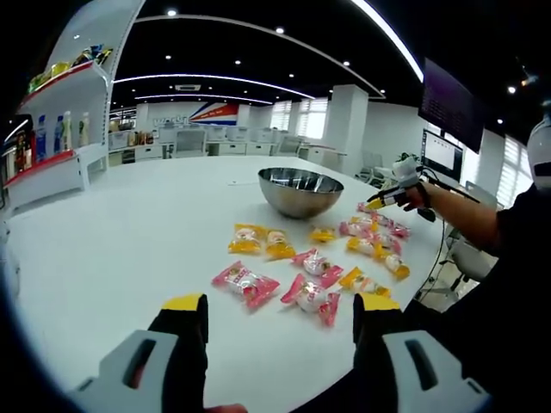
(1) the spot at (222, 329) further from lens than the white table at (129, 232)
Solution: Nope.
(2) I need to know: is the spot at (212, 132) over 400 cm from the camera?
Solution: Nope.
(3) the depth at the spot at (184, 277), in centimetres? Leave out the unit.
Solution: 20.9
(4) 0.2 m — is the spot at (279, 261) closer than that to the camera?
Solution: Nope.
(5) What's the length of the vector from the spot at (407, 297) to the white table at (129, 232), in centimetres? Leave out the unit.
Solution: 50.8
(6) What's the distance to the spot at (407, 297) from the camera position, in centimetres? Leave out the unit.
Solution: 21.1
